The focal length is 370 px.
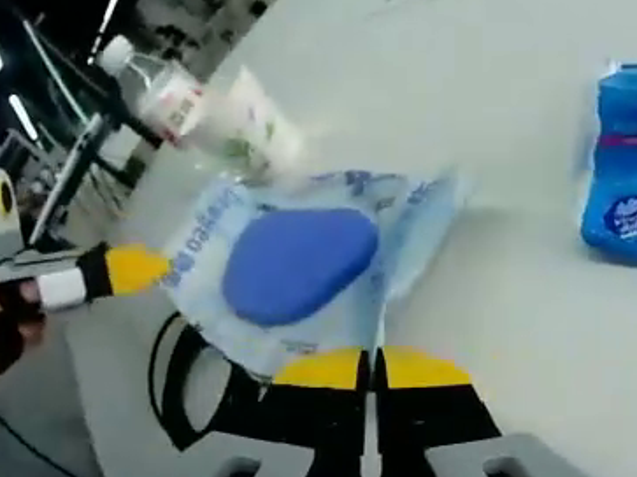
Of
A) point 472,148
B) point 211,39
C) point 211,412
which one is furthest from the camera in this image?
point 211,39

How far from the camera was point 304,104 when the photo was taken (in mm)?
347

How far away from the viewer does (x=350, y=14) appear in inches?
16.05

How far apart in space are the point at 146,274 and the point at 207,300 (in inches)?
2.08

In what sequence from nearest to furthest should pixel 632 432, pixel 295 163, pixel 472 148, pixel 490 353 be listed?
pixel 632 432
pixel 490 353
pixel 472 148
pixel 295 163

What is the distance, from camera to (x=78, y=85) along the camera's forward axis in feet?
2.005

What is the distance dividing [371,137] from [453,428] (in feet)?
0.694

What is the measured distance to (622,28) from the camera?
0.136 meters

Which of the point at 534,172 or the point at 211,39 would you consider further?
the point at 211,39

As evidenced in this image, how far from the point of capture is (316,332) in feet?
0.525

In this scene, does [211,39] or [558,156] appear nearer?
[558,156]

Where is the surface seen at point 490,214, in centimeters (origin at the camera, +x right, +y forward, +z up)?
(7.9, 15.8, 0.9)

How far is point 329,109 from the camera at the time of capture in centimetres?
30.8

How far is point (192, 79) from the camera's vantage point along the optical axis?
11.83 inches

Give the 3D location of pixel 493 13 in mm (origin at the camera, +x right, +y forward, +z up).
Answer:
(133, 223, 170)

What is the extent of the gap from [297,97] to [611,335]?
0.347 meters

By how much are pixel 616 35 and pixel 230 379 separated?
0.989ft

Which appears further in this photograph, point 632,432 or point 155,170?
point 155,170

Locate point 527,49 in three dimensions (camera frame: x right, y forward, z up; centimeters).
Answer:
(13.0, 18.3, 11.5)

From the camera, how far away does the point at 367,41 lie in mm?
332

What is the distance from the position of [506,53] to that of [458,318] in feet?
0.562

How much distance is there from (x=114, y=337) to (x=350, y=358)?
398 mm

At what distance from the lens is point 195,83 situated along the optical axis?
303 millimetres
